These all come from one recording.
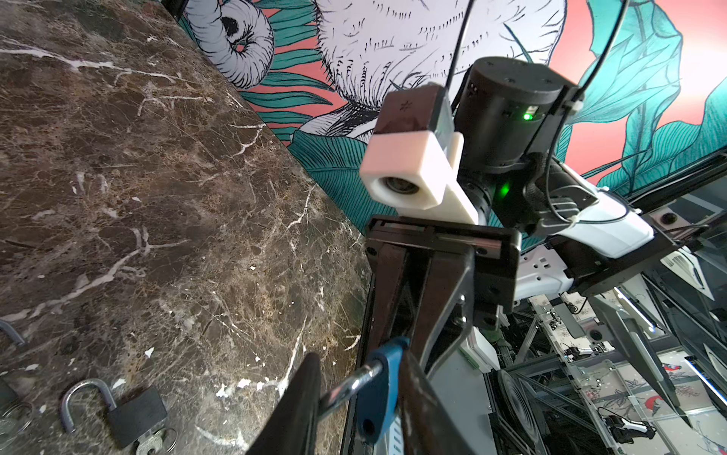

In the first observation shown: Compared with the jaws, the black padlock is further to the left in the image.
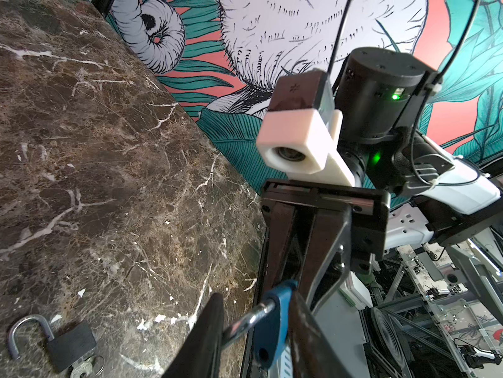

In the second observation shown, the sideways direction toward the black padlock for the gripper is left.
